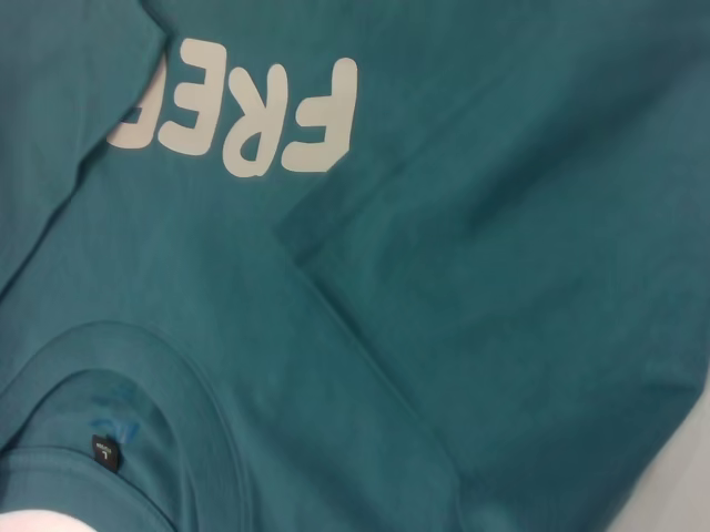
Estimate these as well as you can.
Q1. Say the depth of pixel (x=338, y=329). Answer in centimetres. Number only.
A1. 27.1

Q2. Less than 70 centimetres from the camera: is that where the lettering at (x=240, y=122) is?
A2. yep

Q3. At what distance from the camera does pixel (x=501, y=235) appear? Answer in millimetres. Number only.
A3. 242

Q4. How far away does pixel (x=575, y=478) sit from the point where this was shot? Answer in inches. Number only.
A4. 8.5

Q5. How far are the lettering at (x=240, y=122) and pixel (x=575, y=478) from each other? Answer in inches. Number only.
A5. 8.2

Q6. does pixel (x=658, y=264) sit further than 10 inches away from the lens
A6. nope

